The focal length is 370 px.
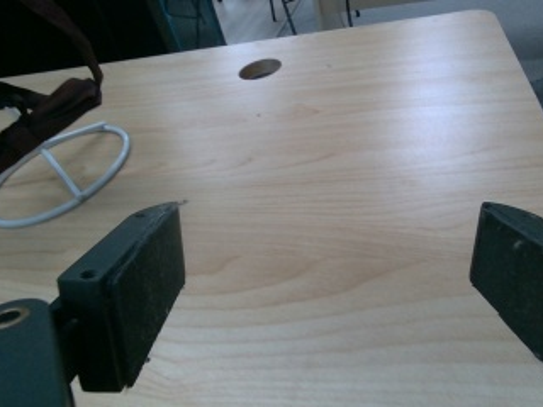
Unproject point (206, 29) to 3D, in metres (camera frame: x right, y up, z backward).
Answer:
(-0.399, 1.077, -2.306)

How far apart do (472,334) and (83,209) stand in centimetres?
28.8

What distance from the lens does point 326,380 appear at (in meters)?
0.164

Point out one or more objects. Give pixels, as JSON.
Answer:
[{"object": "bow tie", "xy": [19, 128]}, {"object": "base ring", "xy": [58, 173]}]

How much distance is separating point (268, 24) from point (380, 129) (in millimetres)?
2476

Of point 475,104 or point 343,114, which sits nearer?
point 475,104

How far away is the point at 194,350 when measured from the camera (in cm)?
19.2

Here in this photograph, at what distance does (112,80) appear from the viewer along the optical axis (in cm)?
49.9

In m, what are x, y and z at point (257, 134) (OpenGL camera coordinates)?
(-0.012, 0.059, -0.319)

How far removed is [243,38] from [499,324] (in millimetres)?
2555

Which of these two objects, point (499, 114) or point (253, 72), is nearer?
point (499, 114)

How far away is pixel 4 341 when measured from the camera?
0.192 feet

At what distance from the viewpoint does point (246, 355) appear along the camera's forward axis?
0.183m

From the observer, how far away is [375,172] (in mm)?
249

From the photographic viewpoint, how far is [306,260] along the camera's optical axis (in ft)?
0.698

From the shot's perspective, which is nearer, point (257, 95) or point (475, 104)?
point (475, 104)

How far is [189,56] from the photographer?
487 mm

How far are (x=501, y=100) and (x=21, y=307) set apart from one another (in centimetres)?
31.1
